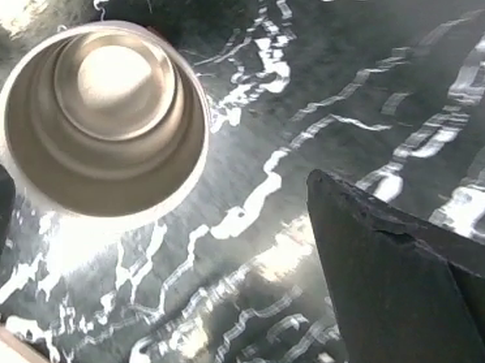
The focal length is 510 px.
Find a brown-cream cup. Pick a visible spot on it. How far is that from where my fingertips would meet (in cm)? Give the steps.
Where the fingertips would meet: pixel (162, 180), depth ≈ 14.9 cm
Brown-cream cup: pixel (102, 138), depth ≈ 25.0 cm
Forward = object depth - fingertip depth = 25.0 - 14.9 = 10.1 cm
Right of the fingertips ≈ -3.1 cm
Down from the fingertips ≈ -0.7 cm
Distance = sqrt(forward^2 + right^2 + down^2) = sqrt(10.1^2 + (-3.1)^2 + (-0.7)^2) = 10.6 cm
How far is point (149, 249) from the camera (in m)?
0.303
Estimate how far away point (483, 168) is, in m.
0.305
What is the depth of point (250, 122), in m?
0.286
